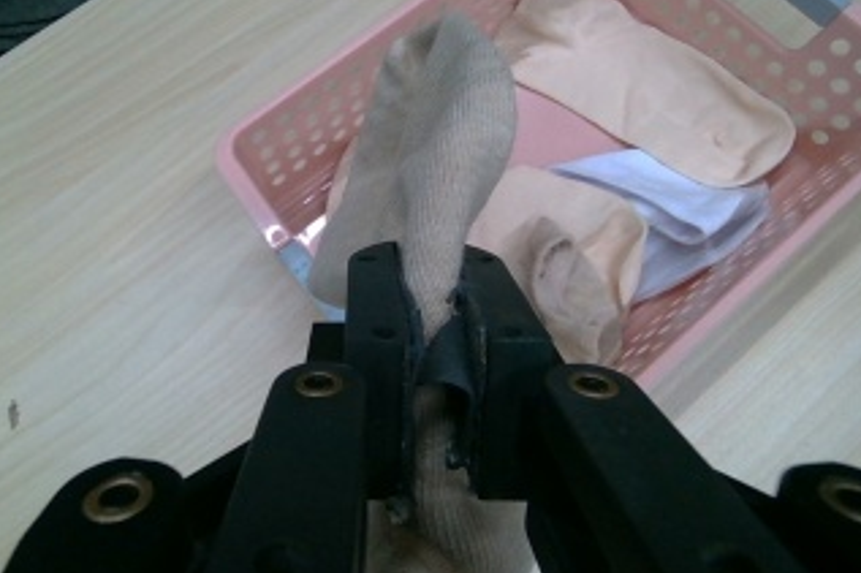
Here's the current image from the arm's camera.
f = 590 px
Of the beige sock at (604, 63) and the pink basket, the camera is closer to the pink basket.
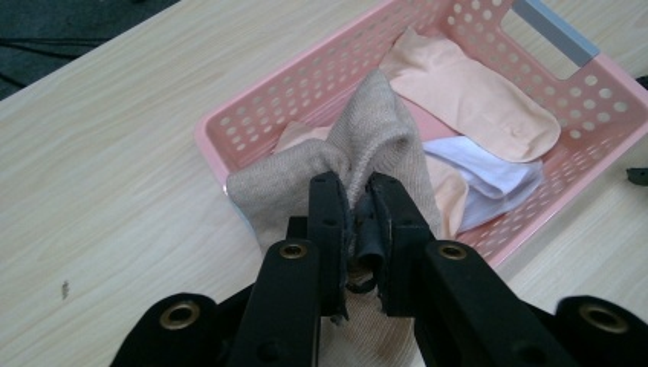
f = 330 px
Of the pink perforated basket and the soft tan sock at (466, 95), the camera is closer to the pink perforated basket.
